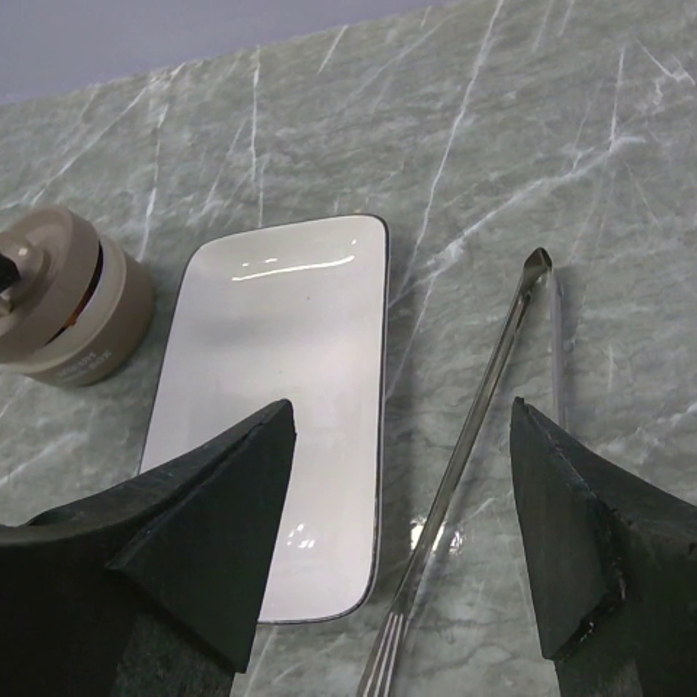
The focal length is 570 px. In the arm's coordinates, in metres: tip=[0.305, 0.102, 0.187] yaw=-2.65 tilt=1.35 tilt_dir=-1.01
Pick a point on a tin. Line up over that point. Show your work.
Tin: at (89, 331)
Spot straight below the gripper: (507, 527)
Gap right in the picture ~ -0.272 m
Gap up in the picture ~ 0.131 m
Picture right, in the arm's axes = (cos(yaw), sin(yaw)) = (cos(-2.65), sin(-2.65)) = (-0.882, -0.472)
Picture up, in the arm's axes = (-sin(yaw), cos(yaw)) = (0.472, -0.882)
Move = gap right * picture right + gap up * picture up = -0.272 * (-0.882, -0.472) + 0.131 * (0.472, -0.882) = (0.302, 0.013) m
Target = tip + move = (0.305, 0.102) + (0.302, 0.013) = (0.607, 0.115) m
Distance to move = sqrt(0.302**2 + 0.013**2) = 0.302 m
Lined up before moving (within 0.02 m)? 0.302 >= 0.02, so no
